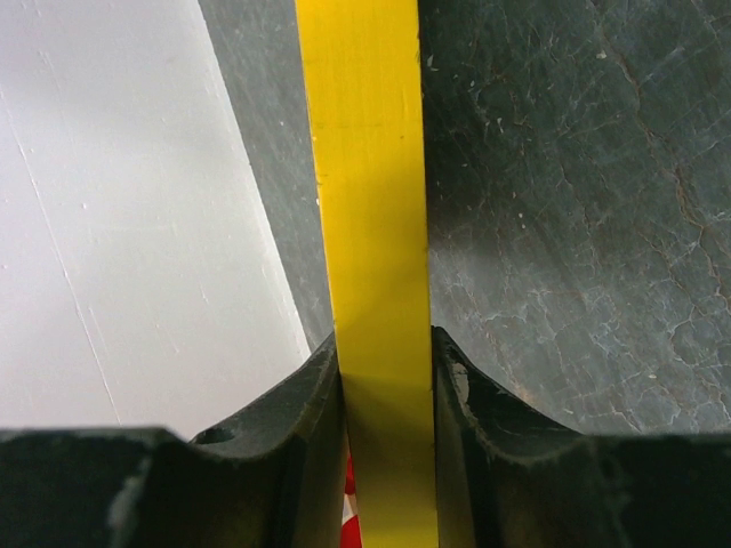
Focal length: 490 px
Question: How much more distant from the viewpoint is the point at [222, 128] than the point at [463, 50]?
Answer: 35.8 centimetres.

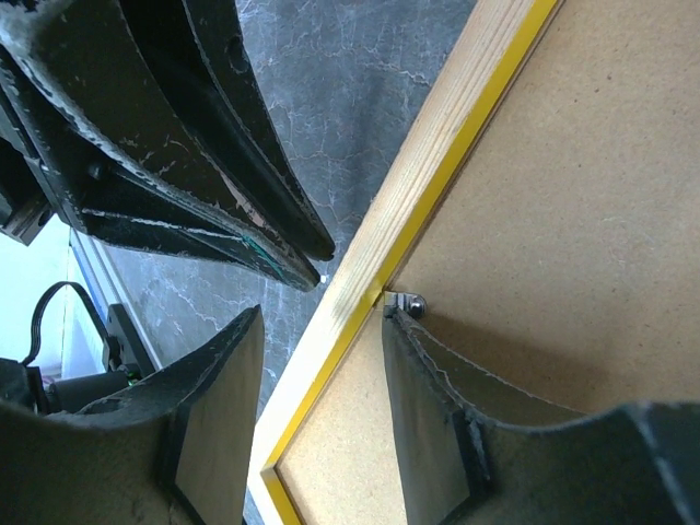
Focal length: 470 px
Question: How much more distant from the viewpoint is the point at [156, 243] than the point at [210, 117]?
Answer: 3.4 centimetres.

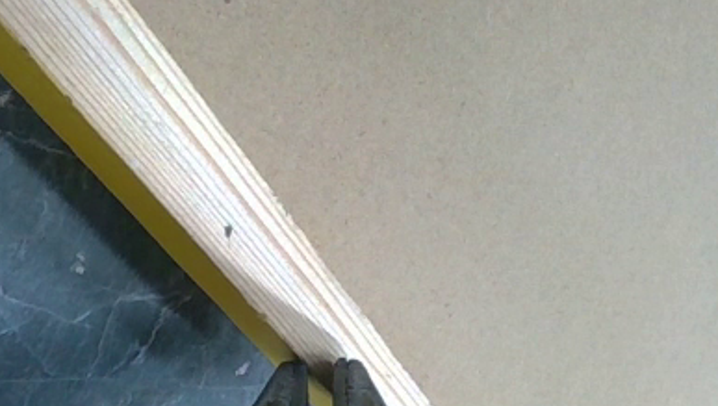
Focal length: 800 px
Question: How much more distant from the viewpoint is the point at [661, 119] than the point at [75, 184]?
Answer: 10.3 centimetres.

